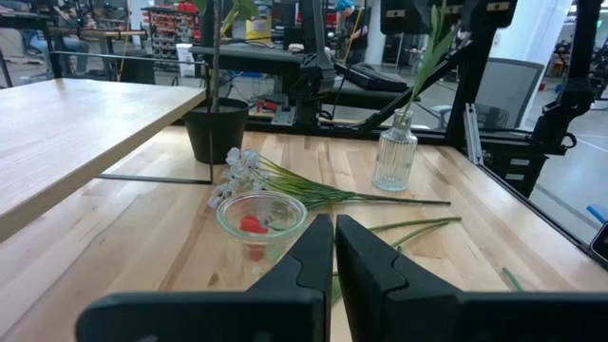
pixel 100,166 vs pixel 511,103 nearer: pixel 100,166
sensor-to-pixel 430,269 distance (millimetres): 337
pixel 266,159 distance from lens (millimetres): 569
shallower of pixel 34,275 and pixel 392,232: pixel 34,275
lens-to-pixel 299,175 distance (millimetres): 522
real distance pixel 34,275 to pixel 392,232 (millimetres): 383
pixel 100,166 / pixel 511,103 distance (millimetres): 2448
